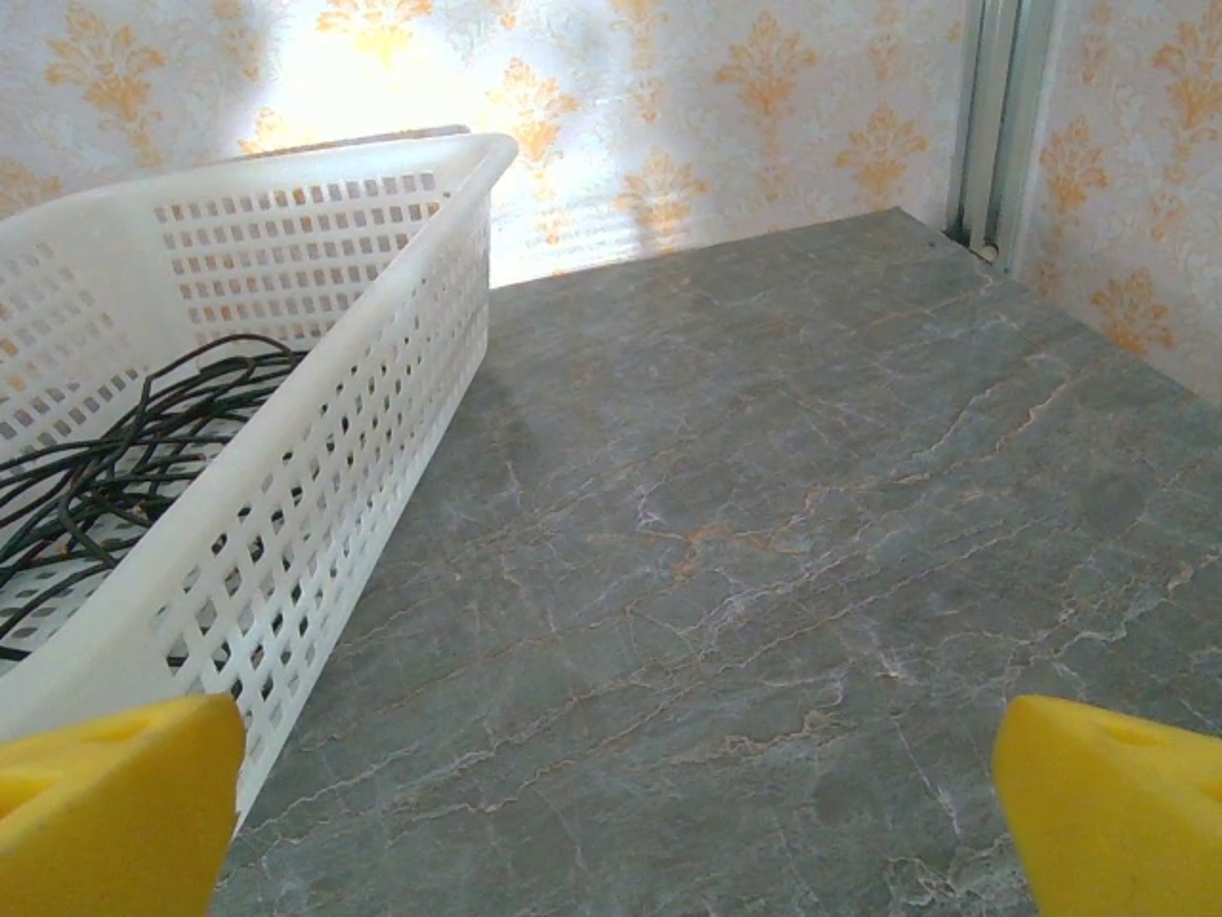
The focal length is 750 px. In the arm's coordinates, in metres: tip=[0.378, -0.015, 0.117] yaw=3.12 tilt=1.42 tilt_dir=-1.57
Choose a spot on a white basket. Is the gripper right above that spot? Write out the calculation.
White basket: at (128, 276)
Going straight down, the gripper lands: below the image
Offset right in the image ≈ -0.275 m
Offset up in the image ≈ 0.330 m
Image right, in the arm's axes = (cos(yaw), sin(yaw)) = (cos(3.12), sin(3.12)) = (-1.000, 0.022)
Image up, in the arm's axes = (-sin(yaw), cos(yaw)) = (-0.022, -1.000)
Move = offset right · image right + offset up · image up = -0.275 · (-1.000, 0.022) + 0.330 · (-0.022, -1.000) = (0.268, -0.336) m
Target = tip + move = (0.378, -0.015) + (0.268, -0.336) = (0.646, -0.351) m
Distance to move = √(0.268² + (-0.336)²) = 0.430 m
Lined up (within 0.02 m)? 0.430 ≥ 0.02, so no
